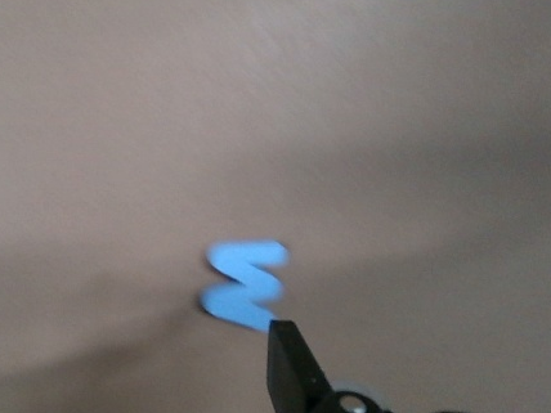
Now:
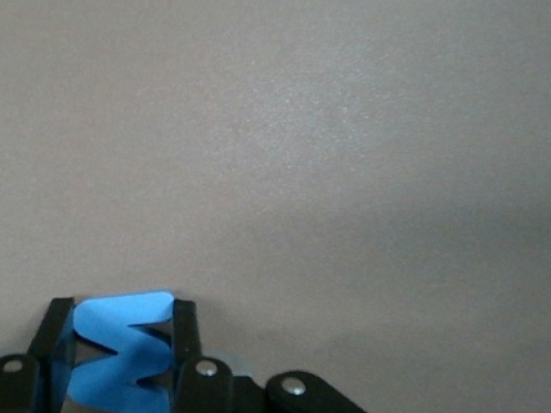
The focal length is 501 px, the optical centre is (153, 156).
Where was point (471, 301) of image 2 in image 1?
[484, 250]
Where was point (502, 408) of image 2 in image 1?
[496, 321]
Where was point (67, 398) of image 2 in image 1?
[203, 314]
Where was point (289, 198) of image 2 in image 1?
[363, 175]
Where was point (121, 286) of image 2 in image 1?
[242, 237]
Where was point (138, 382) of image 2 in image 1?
[259, 305]
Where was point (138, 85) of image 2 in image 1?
[256, 87]
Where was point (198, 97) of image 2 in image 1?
[301, 97]
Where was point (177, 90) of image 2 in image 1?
[285, 91]
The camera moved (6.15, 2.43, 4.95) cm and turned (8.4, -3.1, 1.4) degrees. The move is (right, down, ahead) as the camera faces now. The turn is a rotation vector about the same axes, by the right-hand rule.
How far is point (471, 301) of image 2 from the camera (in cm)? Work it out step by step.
Same point in image 1: (484, 250)
Lens distortion: small
With the camera's turn undone = (484, 250) rotated by (-8.4, 3.1, -1.4) degrees = (542, 325)
Shift in x = 542 - 471 = 71 px
Pixels from centre = 542 - 153 = 389 px
Depth = (focal length * move right - pixels from centre * move ahead) / shift = (501 * 6.15 - 389 * 4.95) / 71 = (3081.15 - 1925.55) / 71 = 1155.6 / 71 = 16.3 cm
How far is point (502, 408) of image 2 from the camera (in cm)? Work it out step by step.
Same point in image 1: (496, 321)
Lens distortion: small
With the camera's turn undone = (496, 321) rotated by (-8.4, 3.1, -1.4) degrees = (566, 406)
Shift in x = 566 - 502 = 64 px
Pixels from centre = 566 - 153 = 413 px
Depth = (focal length * move right - pixels from centre * move ahead) / shift = (501 * 6.15 - 413 * 4.95) / 64 = (3081.15 - 2044.35) / 64 = 1036.8 / 64 = 16.2 cm
